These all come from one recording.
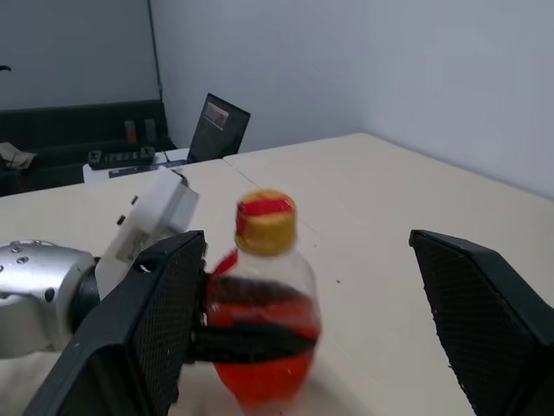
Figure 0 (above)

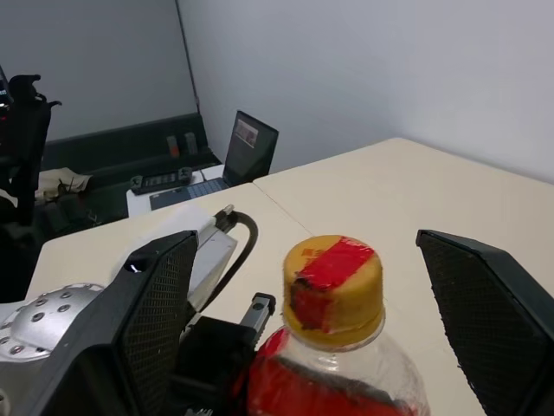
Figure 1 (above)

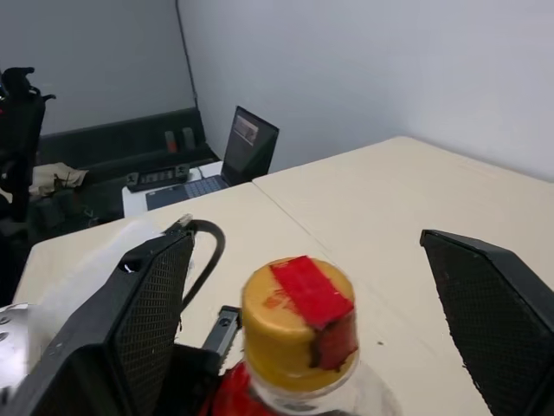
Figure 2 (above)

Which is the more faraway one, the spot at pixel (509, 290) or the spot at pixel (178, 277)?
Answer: the spot at pixel (178, 277)
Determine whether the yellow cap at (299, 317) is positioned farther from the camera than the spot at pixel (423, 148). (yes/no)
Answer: no
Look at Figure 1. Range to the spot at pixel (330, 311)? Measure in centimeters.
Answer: 8.4 cm
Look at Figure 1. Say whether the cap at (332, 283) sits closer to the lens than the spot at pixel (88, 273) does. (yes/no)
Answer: yes
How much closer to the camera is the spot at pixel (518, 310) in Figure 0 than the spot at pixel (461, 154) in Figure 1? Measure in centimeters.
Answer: 63.0 cm
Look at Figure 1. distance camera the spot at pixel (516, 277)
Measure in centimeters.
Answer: 6.8 cm
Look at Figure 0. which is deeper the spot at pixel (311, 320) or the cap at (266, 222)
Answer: the spot at pixel (311, 320)
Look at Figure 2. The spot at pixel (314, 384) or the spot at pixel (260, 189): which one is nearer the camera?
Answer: the spot at pixel (314, 384)
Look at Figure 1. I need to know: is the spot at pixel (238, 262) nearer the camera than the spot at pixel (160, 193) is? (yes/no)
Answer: yes
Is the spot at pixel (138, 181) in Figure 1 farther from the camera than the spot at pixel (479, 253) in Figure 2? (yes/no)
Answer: yes
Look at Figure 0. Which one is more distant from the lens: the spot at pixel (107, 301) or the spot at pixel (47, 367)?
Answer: the spot at pixel (47, 367)
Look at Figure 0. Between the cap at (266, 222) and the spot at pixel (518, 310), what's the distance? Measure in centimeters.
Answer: 10.8 cm
